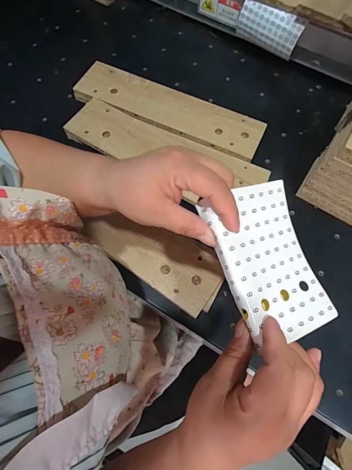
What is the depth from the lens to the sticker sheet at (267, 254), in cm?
25.0
